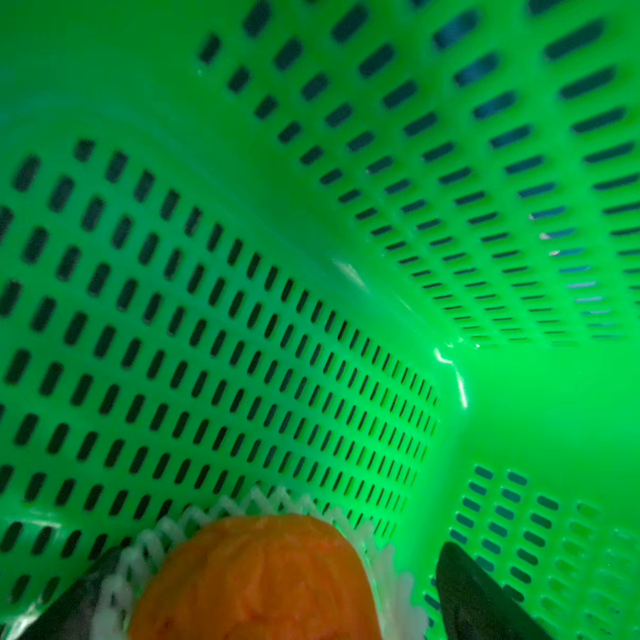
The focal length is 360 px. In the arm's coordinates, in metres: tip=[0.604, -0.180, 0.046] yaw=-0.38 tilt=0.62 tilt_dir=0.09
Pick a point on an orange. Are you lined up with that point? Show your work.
Orange: at (262, 578)
Going straight down, the gripper lands at: (283, 546)
Offset right in the image ≈ -0.012 m
Offset up in the image ≈ 0.003 m
Image right, in the arm's axes = (cos(yaw), sin(yaw)) = (cos(-0.38), sin(-0.38)) = (0.929, -0.371)
Image up, in the arm's axes = (-sin(yaw), cos(yaw)) = (0.371, 0.929)
Move = offset right * image right + offset up * image up = -0.012 * (0.929, -0.371) + 0.003 * (0.371, 0.929) = (-0.010, 0.007) m
Goal = tip + move = (0.604, -0.180) + (-0.010, 0.007) = (0.594, -0.173) m
Distance to move = sqrt((-0.010)^2 + 0.007^2) = 0.012 m
Lined up (within 0.02 m)? 0.012 < 0.02, so yes
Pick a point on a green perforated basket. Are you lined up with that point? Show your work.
Green perforated basket: at (386, 256)
Going straight down, the gripper lands at: (283, 546)
Offset right in the image ≈ 0.045 m
Offset up in the image ≈ 0.070 m
Image right, in the arm's axes = (cos(yaw), sin(yaw)) = (cos(-0.38), sin(-0.38)) = (0.929, -0.371)
Image up, in the arm's axes = (-sin(yaw), cos(yaw)) = (0.371, 0.929)
Move = offset right * image right + offset up * image up = 0.045 * (0.929, -0.371) + 0.070 * (0.371, 0.929) = (0.068, 0.048) m
Goal = tip + move = (0.604, -0.180) + (0.068, 0.048) = (0.672, -0.132) m
Distance to move = sqrt(0.068^2 + 0.048^2) = 0.083 m
Lined up (within 0.02 m)? 0.083 >= 0.02, so no
